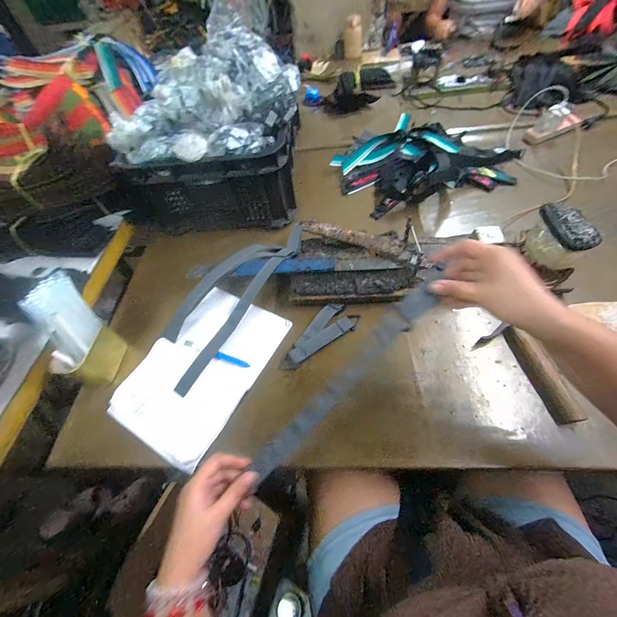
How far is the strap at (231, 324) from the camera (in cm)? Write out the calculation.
Endpoints: (303, 228), (174, 391)
True size ~ 41.3 cm
Apparent size = sqrt((303 - 174)**2 + (391 - 228)**2) = 208 px
Focal length ~ 280 px
Depth = focal length * true size / apparent size = 280 * 41.3 / 208 = 55.6 cm
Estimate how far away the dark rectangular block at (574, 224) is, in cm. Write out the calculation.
Endpoints: (548, 203), (589, 249)
True size ~ 10.1 cm
Apparent size = sqrt((589 - 548)**2 + (249 - 203)**2) = 62 px
Depth = focal length * true size / apparent size = 280 * 10.1 / 62 = 45.6 cm
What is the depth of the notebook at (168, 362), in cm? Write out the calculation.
Endpoints: (253, 304), (152, 451)
True size ~ 32.5 cm
Apparent size = sqrt((253 - 152)**2 + (451 - 304)**2) = 178 px
Depth = focal length * true size / apparent size = 280 * 32.5 / 178 = 51.1 cm
